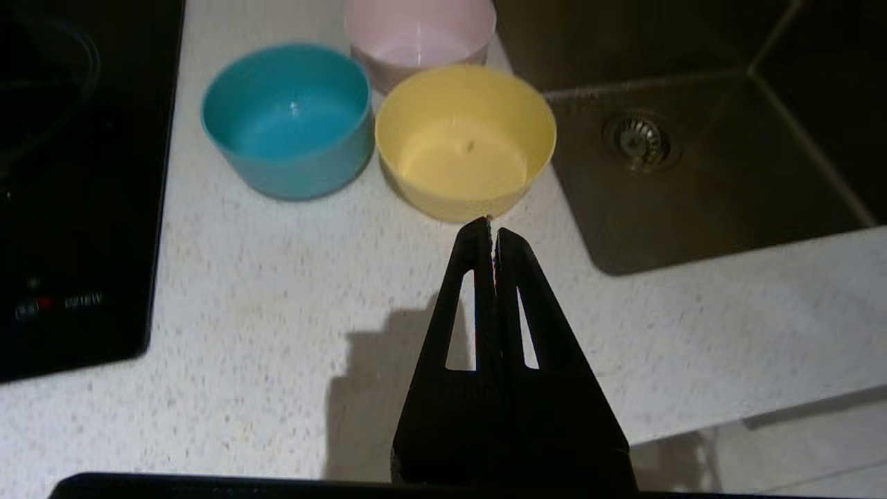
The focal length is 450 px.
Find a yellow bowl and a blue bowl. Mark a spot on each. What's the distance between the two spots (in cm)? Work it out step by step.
Yellow bowl: at (463, 143), depth ≈ 34.8 cm
Blue bowl: at (287, 117), depth ≈ 35.0 cm
Gap in the image plane ≈ 13.9 cm
Depth gap = 35.0 - 34.8 = 0.2 cm
Total distance = √(gap in the image plane² + depth gap²) = √(13.9² + 0.2²) = 13.9 cm
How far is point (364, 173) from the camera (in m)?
0.34
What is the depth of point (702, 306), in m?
0.29
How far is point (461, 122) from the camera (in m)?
0.35
